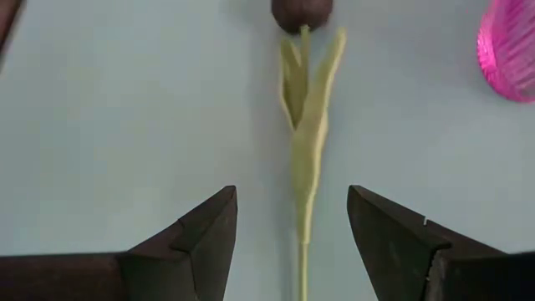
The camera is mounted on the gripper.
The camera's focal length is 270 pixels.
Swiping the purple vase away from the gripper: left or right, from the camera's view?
right

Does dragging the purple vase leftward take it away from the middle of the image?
no

